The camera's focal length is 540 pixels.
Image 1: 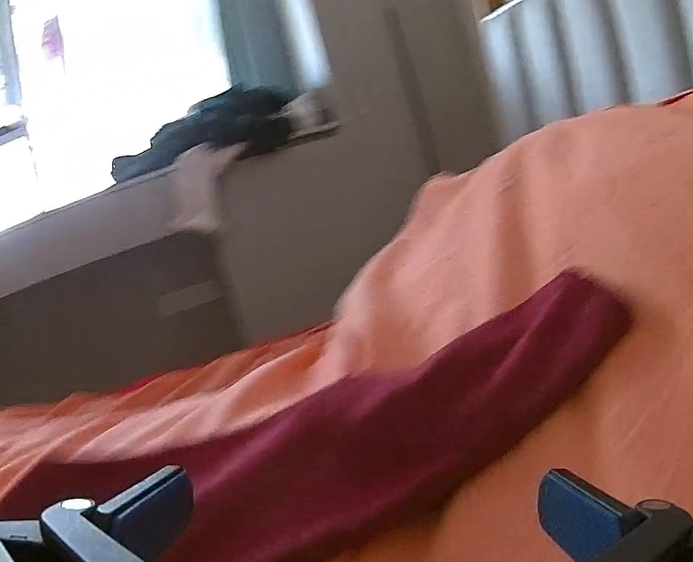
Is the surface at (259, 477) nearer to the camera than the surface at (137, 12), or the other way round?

surface at (259, 477)

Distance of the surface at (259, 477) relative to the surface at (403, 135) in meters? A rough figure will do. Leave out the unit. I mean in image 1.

1.6

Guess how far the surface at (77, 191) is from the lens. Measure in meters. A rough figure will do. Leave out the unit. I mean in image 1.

2.2

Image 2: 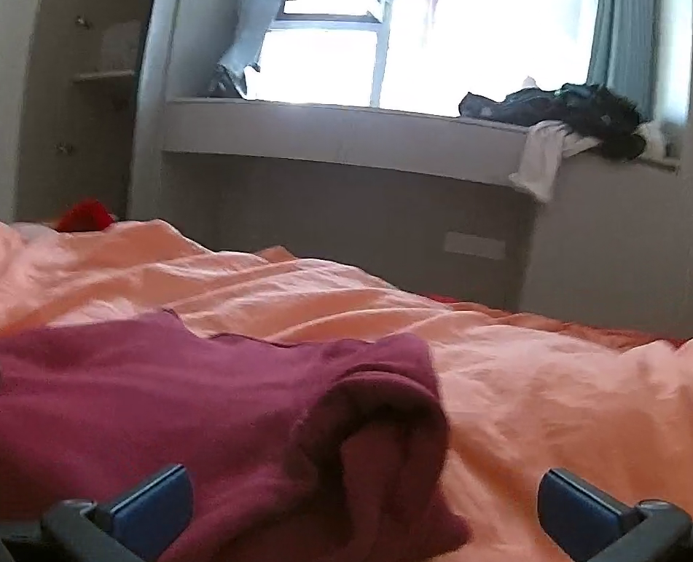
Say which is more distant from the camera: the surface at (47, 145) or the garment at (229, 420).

surface at (47, 145)

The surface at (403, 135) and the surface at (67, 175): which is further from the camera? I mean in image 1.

surface at (67, 175)

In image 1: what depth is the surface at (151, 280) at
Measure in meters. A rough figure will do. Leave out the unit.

2.1

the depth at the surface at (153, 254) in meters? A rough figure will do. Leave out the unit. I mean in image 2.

0.7

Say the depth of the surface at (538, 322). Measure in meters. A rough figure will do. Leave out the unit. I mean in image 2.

1.1

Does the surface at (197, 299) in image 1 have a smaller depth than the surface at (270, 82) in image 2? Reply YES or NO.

YES

